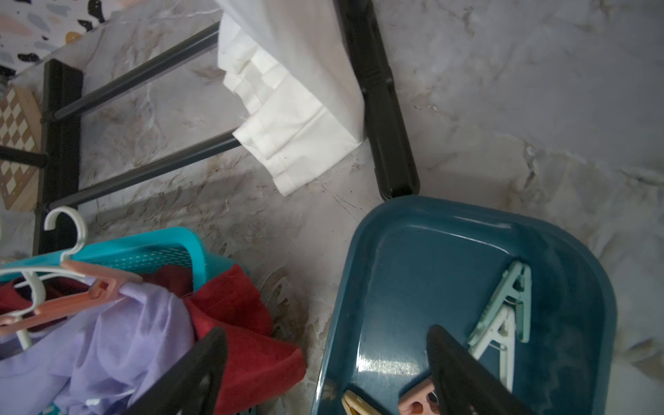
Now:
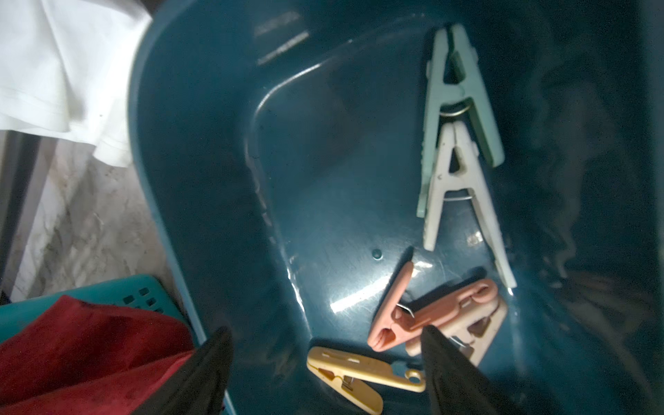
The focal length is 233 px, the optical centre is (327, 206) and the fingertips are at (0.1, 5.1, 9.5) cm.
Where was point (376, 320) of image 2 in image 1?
[410, 394]
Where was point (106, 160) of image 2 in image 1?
[279, 187]
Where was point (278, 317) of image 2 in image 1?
[342, 355]
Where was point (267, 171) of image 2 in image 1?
[381, 259]
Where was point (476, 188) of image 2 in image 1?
[509, 348]
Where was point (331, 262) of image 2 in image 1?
[394, 338]
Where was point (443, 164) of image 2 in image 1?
[496, 324]
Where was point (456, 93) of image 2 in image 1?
[516, 295]
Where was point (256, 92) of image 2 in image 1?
[406, 219]
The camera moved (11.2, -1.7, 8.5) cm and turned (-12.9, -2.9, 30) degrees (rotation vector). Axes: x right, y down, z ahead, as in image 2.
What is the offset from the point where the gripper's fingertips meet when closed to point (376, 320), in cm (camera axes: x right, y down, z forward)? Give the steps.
Match in image 1: (410, 394)
Lens distortion: small
Corrected for the turn = (410, 394) rotated by (12.9, 2.9, -30) degrees = (476, 265)
Disparity in x = 476 − 376 = 100 px
Pixels from centre = 476 − 327 = 149 px
Depth = (focal length × move right − pixels from centre × move ahead) / disparity = (233 × 11.2 − 149 × 8.5) / 100 = (2609.6 − 1266.5) / 100 = 1343.1 / 100 = 13.4 cm
Right of the camera ≈ 2.8 cm
Down from the camera ≈ 6.2 cm
Offset = (right, down, depth) − fingertips = (2.8, 6.2, 13.4) − (0.1, 5.1, 9.5) = (2.7, 1.1, 3.9) cm
Between the fingers? no
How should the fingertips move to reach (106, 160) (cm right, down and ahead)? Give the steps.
Match in image 1: (279, 187)
Lens distortion: small
Corrected for the turn = (279, 187) rotated by (12.9, 2.9, -30) degrees = (273, 160)
Disparity in x = 273 − 106 = 167 px
Pixels from centre = 273 − 327 = -54 px
Depth = (focal length × move right − pixels from centre × move ahead) / disparity = (233 × 11.2 − (-54) × 8.5) / 167 = (2609.6 − (-459)) / 167 = 3068.6 / 167 = 18.4 cm
Right of the camera ≈ -17.5 cm
Down from the camera ≈ -3.4 cm
Offset = (right, down, depth) − fingertips = (-17.5, -3.4, 18.4) − (0.1, 5.1, 9.5) = (-17.6, -8.5, 8.9) cm
Between the fingers? no
